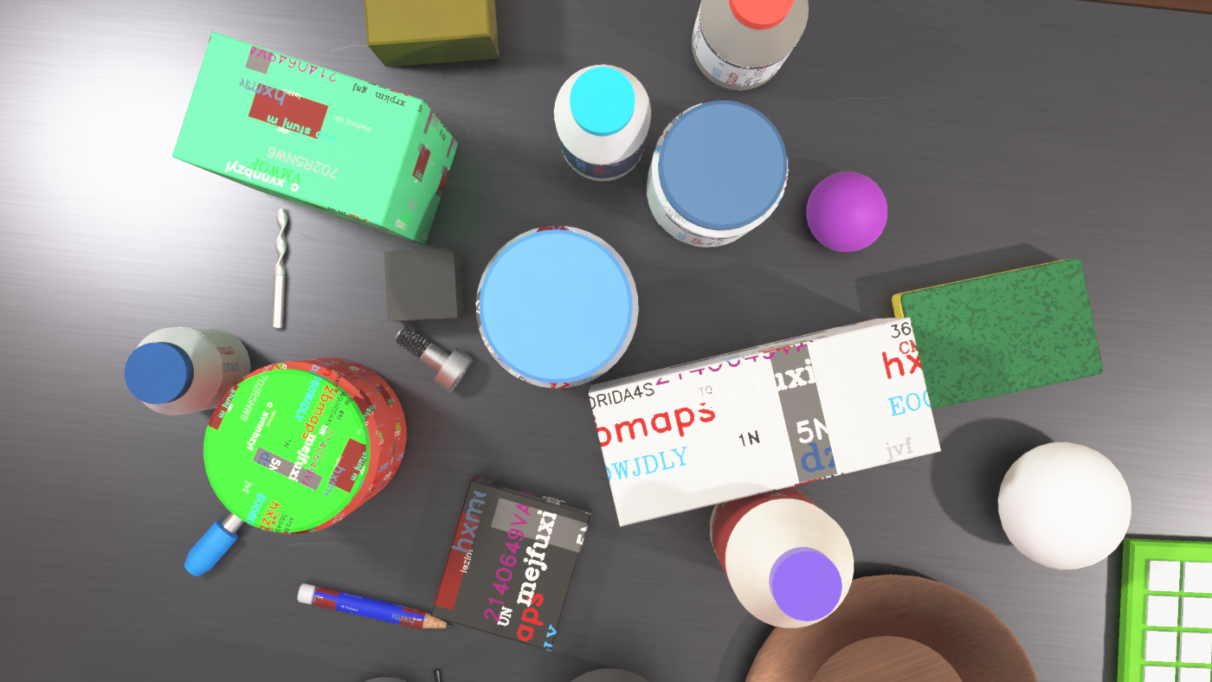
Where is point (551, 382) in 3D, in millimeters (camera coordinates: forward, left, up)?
(694, 26, -20)

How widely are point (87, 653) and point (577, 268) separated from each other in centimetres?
35.6

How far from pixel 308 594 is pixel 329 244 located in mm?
191

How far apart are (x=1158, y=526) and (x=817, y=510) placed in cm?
24.1

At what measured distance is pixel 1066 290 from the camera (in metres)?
0.763

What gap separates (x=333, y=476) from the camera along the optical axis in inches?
26.53

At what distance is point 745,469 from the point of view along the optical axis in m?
0.696

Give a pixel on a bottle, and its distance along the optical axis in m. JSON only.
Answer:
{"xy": [783, 556], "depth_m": 0.624}

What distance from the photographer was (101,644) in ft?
2.606

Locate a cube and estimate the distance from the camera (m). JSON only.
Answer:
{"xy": [423, 284], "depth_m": 0.756}

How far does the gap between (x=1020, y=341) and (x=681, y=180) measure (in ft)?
0.715

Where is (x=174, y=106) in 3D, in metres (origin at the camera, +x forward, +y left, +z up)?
(0.792, 0.237, 0.128)

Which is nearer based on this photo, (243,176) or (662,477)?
(243,176)

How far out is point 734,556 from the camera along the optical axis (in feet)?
2.187

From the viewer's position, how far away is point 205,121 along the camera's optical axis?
0.639 metres

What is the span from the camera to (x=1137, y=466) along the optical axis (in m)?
0.794

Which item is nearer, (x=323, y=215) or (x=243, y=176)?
(x=243, y=176)

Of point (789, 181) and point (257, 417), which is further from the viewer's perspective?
point (789, 181)

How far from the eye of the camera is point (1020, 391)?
2.602ft
